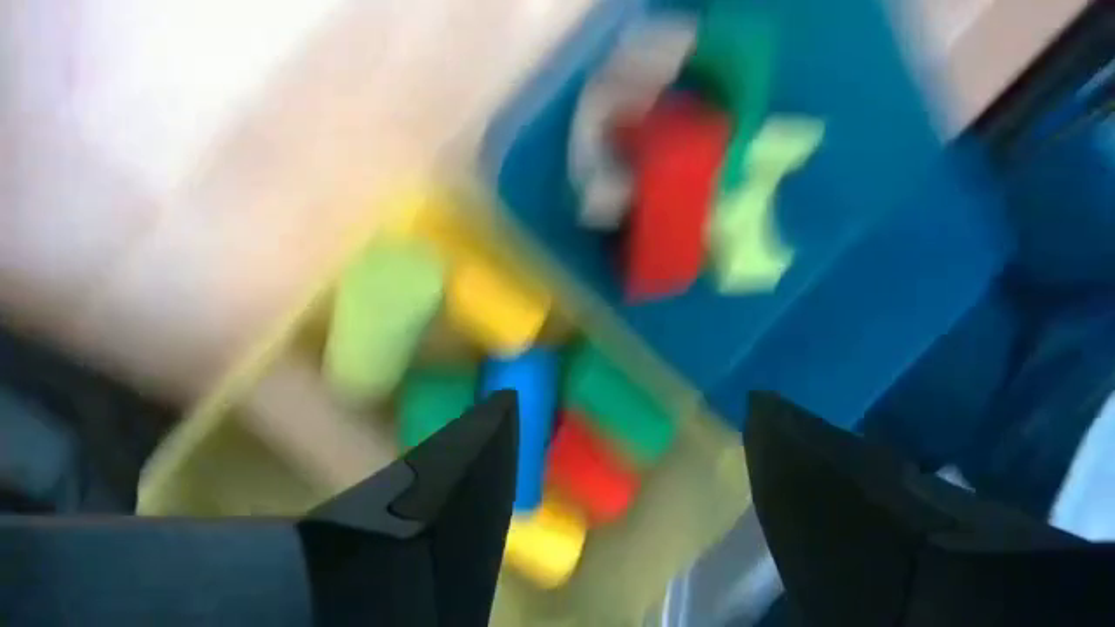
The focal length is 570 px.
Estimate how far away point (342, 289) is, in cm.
15.7
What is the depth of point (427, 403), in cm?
20.4
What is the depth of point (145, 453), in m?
0.167
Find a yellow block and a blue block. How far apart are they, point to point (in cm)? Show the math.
Yellow block: at (547, 532), depth ≈ 25.0 cm
Blue block: at (525, 373), depth ≈ 20.7 cm
Gap across the image ≈ 7.5 cm
Depth gap = 25.0 - 20.7 = 4.3 cm
Distance = sqrt(gap across the image^2 + depth gap^2) = sqrt(7.5^2 + 4.3^2) = 8.6 cm
